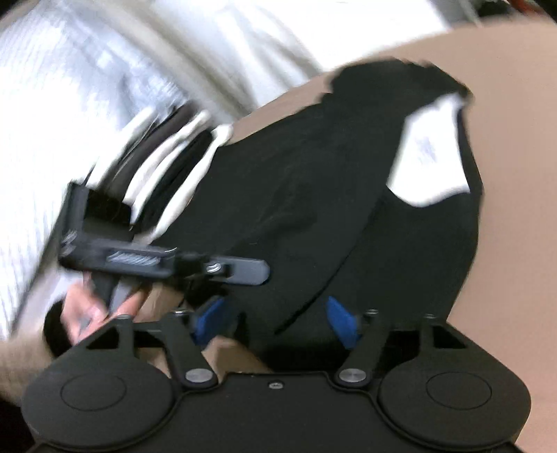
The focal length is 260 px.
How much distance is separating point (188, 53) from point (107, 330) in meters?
1.525

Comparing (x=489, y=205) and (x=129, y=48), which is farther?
(x=129, y=48)

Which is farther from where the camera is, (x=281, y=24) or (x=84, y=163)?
(x=84, y=163)

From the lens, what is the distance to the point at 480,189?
0.134 m

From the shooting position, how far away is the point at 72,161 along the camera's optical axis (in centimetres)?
86.5

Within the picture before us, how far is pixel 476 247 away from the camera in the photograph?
4.65 inches

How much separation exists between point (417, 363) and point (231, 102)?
147.3 centimetres

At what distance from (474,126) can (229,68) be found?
1.424 m

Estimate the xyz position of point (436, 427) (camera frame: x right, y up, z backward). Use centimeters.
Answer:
(3.2, -3.7, -3.4)

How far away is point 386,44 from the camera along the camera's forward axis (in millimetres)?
530

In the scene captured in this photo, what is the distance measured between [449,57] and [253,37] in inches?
30.04

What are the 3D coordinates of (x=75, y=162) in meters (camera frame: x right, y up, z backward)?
(-0.904, 0.368, -0.873)

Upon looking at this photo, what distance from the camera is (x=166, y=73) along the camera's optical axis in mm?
1045

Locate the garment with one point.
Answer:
[313,194]

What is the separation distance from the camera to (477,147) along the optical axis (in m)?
0.151

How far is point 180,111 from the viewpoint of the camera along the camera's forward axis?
604 millimetres

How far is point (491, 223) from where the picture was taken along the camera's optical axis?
0.380 ft

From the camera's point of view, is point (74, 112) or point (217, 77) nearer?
point (74, 112)
